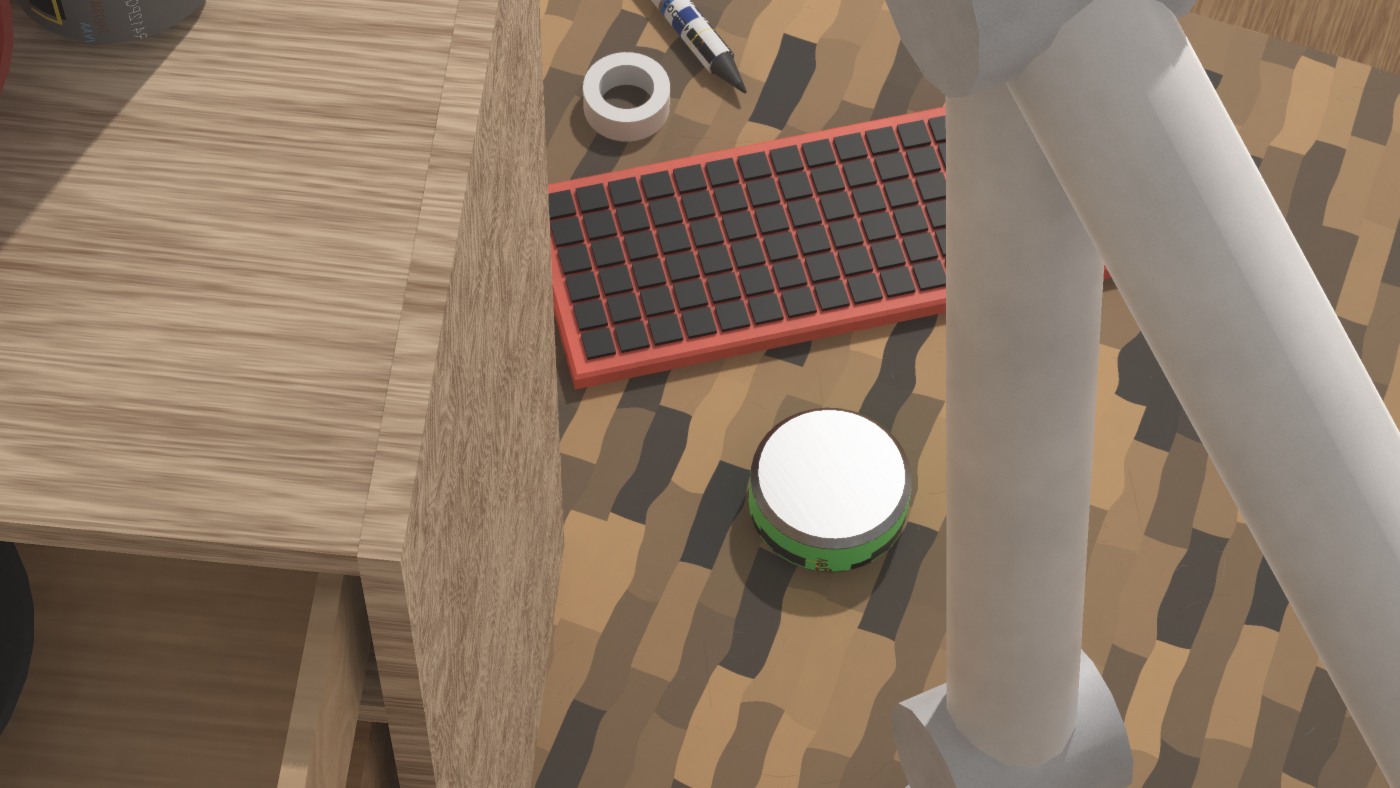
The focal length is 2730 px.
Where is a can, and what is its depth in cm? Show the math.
Location: (829, 489)
Opposite edges: (823, 571), (836, 408)
Apparent size = sqrt((836 - 823)^2 + (571 - 408)^2) = 164 px
Physical size ≈ 8.8 cm
Distance from the camera = focal length * physical size / apparent size = 2730 * 8.8 / 164 = 146.5 cm
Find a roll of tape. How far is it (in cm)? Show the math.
Location: (626, 74)
Opposite edges: (583, 97), (669, 97)
Apparent size = 669 - 583 = 86 px
Physical size ≈ 5.0 cm
Distance from the camera = focal length * physical size / apparent size = 2730 * 5.0 / 86 = 158.7 cm
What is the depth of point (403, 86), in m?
0.908
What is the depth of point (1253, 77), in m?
1.619
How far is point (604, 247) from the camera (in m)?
1.526
